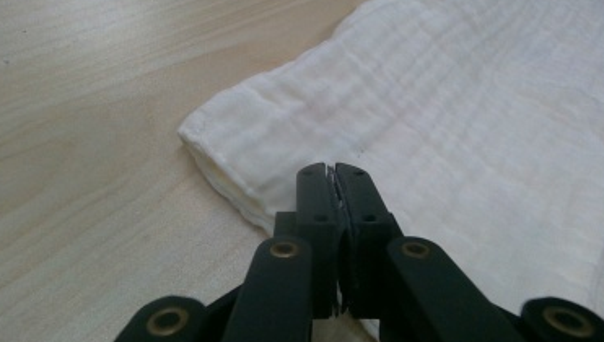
### Depth estimate for the point at <495, 20>, please. Use m.
0.189 m or so.

### What's the distance to the point at <319, 298> from the camera position in m?
I'd say 0.075 m.

### Is the separation between the point at <158, 67> and the camera under 0.3 m?
Yes

### Where along the depth axis is the point at <341, 51>, counting from the camera in m?
About 0.136 m from the camera.

### The point at <319, 298> from the point at <341, 51>, distance in m?
0.096 m

### distance from camera to the point at <274, 271> in m?
Looks like 0.063 m.

